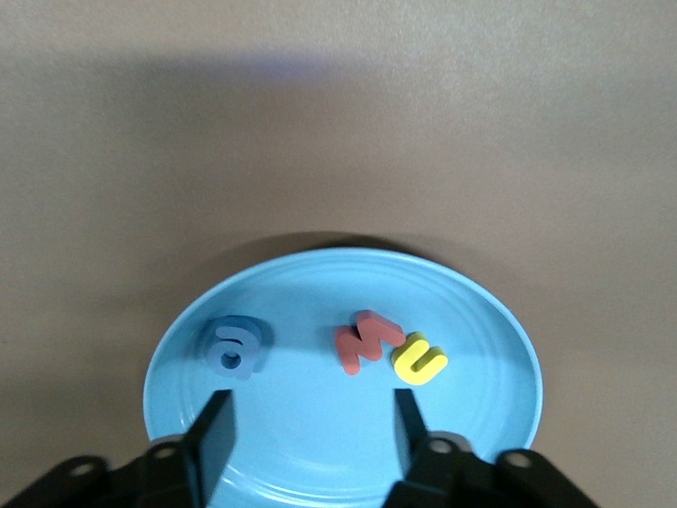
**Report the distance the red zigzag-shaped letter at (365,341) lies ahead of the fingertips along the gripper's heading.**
0.036 m from the fingertips.

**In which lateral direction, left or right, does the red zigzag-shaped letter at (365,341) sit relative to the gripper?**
It's right for the red zigzag-shaped letter at (365,341).

